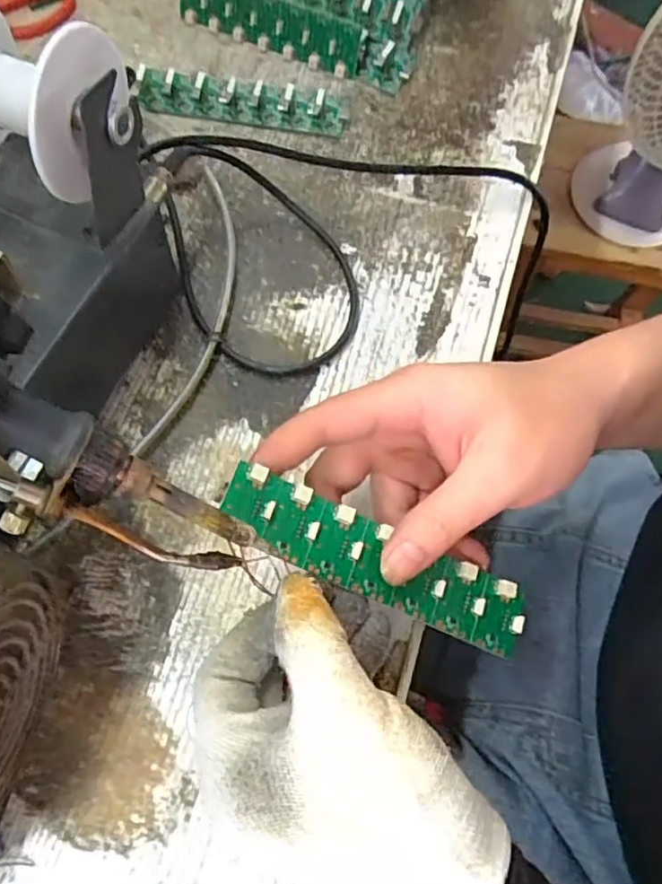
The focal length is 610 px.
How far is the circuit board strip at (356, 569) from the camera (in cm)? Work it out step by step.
Opposite edges: (224, 491), (522, 630)
Physical size ~ 13.4 cm
Size in pixels = sqrt((522 - 224)**2 + (630 - 491)**2) = 329 px
Depth = focal length * physical size / size in pixels = 610 * 13.4 / 329 = 24.8 cm
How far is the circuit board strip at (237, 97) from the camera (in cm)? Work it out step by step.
Opposite edges: (131, 88), (346, 114)
Physical size ~ 14.2 cm
Size in pixels = sqrt((346 - 131)**2 + (114 - 88)**2) = 217 px
Depth = focal length * physical size / size in pixels = 610 * 14.2 / 217 = 39.9 cm
